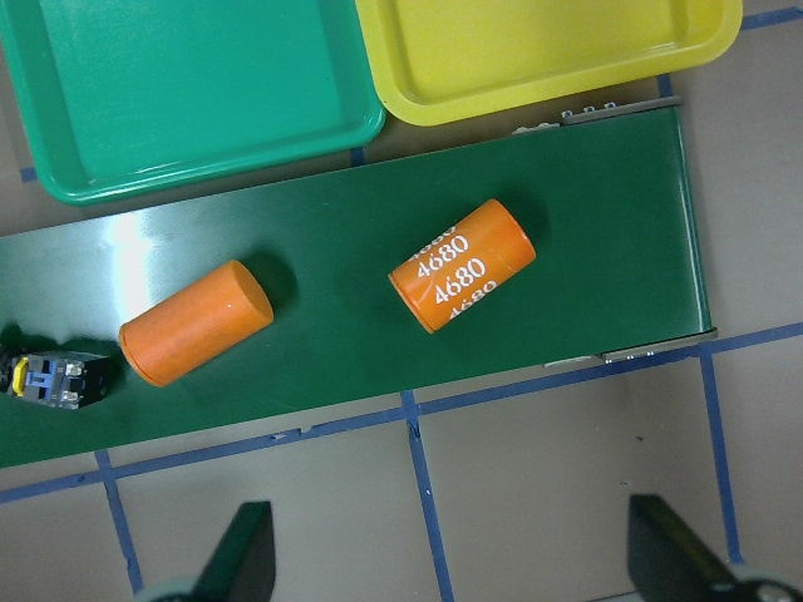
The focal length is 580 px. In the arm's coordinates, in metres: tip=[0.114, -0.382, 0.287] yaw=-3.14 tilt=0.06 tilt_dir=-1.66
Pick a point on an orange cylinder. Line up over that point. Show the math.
Orange cylinder: at (223, 306)
Going straight down, the gripper lands at: (421, 373)
Offset right in the image ~ -0.119 m
Offset up in the image ~ 0.047 m
Image right, in the arm's axes = (cos(yaw), sin(yaw)) = (cos(-3.14), sin(-3.14)) = (-1.000, -0.002)
Image up, in the arm's axes = (-sin(yaw), cos(yaw)) = (0.002, -1.000)
Move = offset right * image right + offset up * image up = -0.119 * (-1.000, -0.002) + 0.047 * (0.002, -1.000) = (0.119, -0.047) m
New position = tip + move = (0.114, -0.382) + (0.119, -0.047) = (0.233, -0.429) m
Distance to move = sqrt(0.119**2 + (-0.047)**2) = 0.128 m
Lined up before moving (within 0.02 m)? 0.128 >= 0.02, so no
